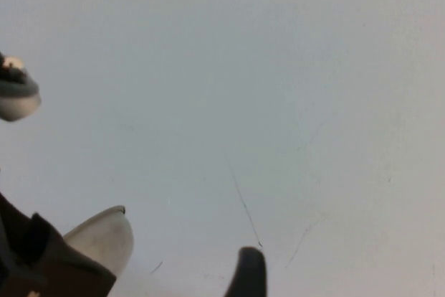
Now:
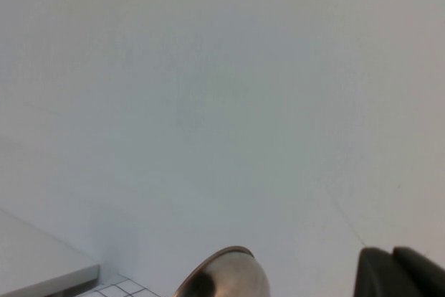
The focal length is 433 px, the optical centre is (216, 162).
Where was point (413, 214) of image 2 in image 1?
[294, 188]
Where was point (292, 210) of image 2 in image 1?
[161, 157]
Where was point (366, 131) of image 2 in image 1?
[264, 79]
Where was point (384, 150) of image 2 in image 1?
[280, 106]
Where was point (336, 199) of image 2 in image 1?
[213, 154]
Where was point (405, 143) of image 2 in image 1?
[304, 104]
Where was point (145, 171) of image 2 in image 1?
out of view
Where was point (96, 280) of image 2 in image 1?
out of view
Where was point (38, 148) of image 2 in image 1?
out of view
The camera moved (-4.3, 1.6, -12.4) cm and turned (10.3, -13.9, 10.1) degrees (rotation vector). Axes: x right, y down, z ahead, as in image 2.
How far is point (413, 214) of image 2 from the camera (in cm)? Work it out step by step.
Same point in image 1: (294, 188)
Lens distortion: small
Without the rotation = (294, 188) rotated by (-10.3, 13.9, -10.1) degrees = (424, 247)
Shift in y = 247 - 214 = 33 px
Pixels from centre = 247 - 162 = 85 px
Depth = (focal length * move down - pixels from centre * move ahead) / shift = (433 * 1.6 - 85 * (-12.4)) / 33 = (692.8 - (-1054)) / 33 = 1746.8 / 33 = 52.9 cm
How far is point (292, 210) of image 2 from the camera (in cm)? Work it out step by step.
Same point in image 1: (161, 157)
Lens distortion: small
Without the rotation = (161, 157) rotated by (-10.3, 13.9, -10.1) degrees = (273, 236)
Shift in y = 236 - 210 = 26 px
Pixels from centre = 236 - 162 = 74 px
Depth = (focal length * move down - pixels from centre * move ahead) / shift = (433 * 1.6 - 74 * (-12.4)) / 26 = (692.8 - (-917.6)) / 26 = 1610.4 / 26 = 61.9 cm
